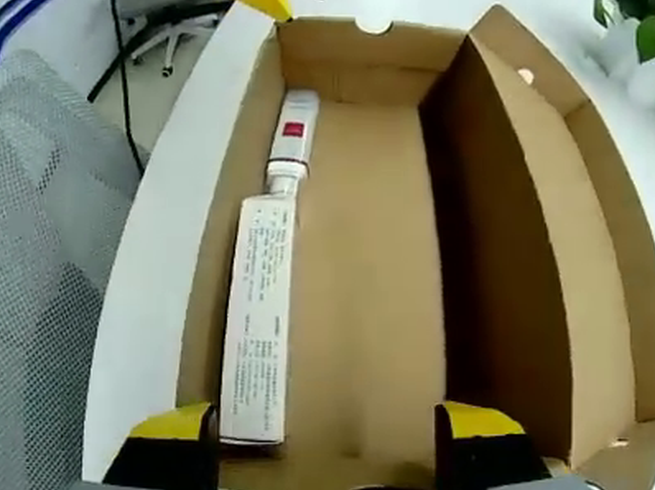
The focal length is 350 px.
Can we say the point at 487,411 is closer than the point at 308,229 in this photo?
Yes

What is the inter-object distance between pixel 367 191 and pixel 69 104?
0.247m

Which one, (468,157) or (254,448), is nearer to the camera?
(254,448)

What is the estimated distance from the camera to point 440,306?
21.0cm

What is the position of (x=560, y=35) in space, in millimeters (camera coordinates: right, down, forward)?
(412, -378, 428)

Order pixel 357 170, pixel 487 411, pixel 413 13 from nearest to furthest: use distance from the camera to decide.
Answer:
1. pixel 487 411
2. pixel 357 170
3. pixel 413 13

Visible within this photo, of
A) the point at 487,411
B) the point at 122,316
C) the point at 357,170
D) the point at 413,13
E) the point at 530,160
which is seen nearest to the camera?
the point at 487,411

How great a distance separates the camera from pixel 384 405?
182 mm

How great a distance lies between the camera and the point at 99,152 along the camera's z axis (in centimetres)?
24.4

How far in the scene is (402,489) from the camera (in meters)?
0.099

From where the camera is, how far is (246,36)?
1.207ft

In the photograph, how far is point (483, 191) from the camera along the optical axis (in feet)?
0.665

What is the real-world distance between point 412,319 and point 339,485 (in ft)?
0.397

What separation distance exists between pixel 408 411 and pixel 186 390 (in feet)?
0.415

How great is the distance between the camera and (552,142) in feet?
0.678

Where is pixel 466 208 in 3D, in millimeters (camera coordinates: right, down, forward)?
(96, -26, 225)

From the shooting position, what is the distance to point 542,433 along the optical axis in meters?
0.112

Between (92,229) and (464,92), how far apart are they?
0.320 metres

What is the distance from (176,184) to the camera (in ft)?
0.852

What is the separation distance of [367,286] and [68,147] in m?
0.255

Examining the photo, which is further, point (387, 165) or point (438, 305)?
point (387, 165)

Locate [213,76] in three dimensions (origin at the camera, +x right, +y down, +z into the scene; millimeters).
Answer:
(-122, -182, 328)

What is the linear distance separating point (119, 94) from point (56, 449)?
1882 millimetres
